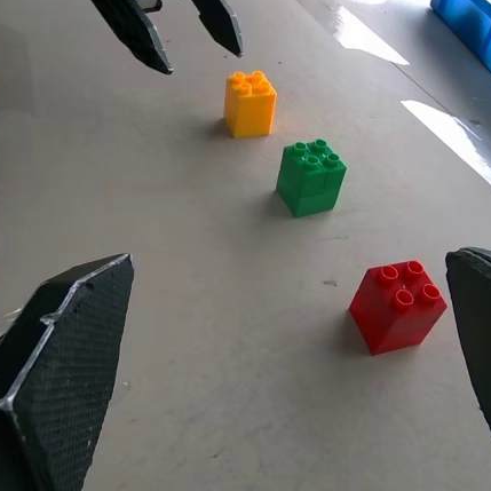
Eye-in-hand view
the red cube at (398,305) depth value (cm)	20.8
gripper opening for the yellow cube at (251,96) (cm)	3.8
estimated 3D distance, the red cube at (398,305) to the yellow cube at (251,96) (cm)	18.5
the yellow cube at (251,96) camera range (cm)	32.2
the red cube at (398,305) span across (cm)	4.6
